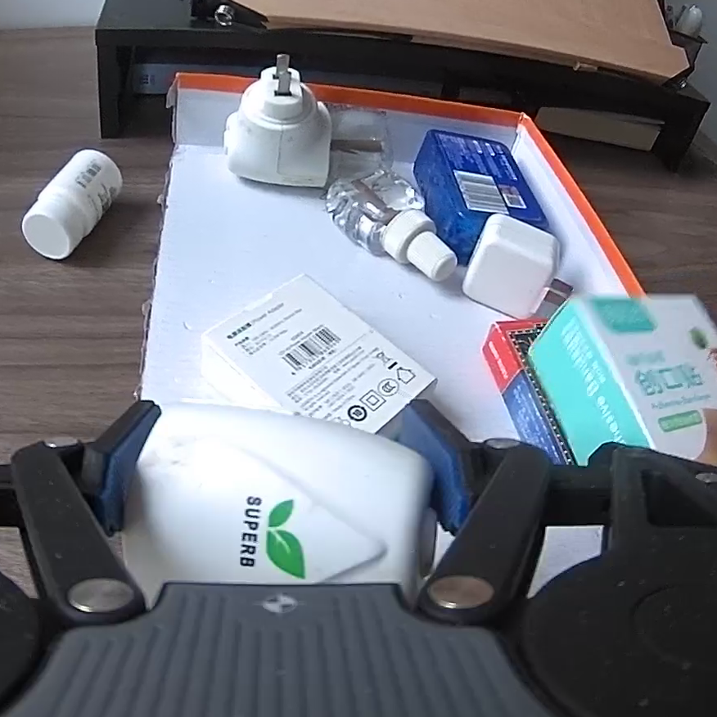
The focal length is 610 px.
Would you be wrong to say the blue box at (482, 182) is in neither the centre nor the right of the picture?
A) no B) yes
B) yes
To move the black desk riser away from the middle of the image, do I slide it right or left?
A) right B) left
B) left
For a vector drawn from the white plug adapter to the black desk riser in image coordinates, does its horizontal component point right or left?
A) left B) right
A) left
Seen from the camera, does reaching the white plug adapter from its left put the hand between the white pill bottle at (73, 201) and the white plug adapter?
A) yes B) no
A) yes
